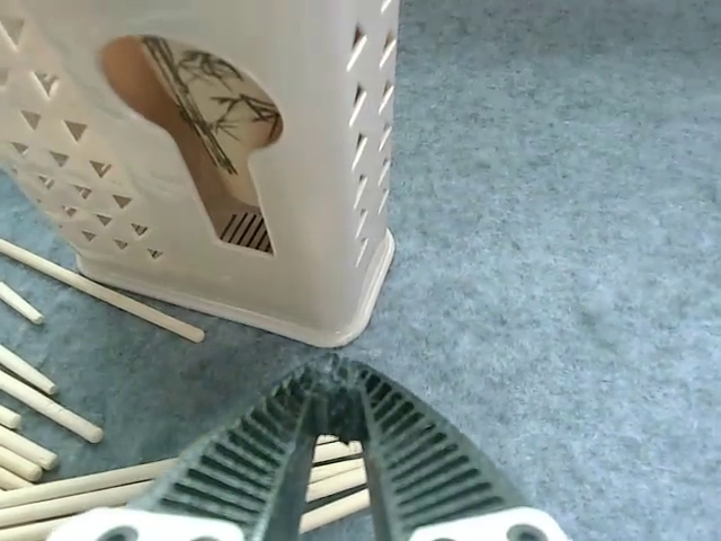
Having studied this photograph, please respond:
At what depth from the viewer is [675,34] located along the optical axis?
0.353m

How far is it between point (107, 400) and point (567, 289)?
20.0 centimetres

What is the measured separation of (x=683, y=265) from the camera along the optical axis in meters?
0.239

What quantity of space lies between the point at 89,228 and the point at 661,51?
1.178 feet

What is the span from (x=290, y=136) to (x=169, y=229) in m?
0.077

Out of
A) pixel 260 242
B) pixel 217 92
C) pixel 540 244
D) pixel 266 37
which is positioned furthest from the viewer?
pixel 540 244

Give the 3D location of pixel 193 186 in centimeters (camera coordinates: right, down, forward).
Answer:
(-5.5, -2.6, 15.4)

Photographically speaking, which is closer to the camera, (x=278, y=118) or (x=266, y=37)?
(x=266, y=37)

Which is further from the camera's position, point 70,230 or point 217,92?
point 70,230

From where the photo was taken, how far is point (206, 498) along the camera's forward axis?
3.21 inches

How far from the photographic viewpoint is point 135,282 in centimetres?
22.7

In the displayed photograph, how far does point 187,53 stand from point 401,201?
0.158m

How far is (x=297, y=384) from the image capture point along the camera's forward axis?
0.377 feet

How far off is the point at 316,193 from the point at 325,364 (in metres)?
0.049

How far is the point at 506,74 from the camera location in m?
0.325

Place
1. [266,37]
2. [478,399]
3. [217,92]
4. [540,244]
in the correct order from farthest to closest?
[540,244], [478,399], [217,92], [266,37]

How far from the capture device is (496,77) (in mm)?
324

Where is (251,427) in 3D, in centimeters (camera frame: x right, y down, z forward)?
(-2.4, 3.0, 9.9)

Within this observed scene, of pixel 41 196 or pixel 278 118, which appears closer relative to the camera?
pixel 278 118

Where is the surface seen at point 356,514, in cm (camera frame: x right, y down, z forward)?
(-0.6, 8.5, 17.7)

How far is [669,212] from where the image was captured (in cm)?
25.8

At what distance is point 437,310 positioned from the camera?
22.5 centimetres

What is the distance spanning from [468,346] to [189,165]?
13.0cm
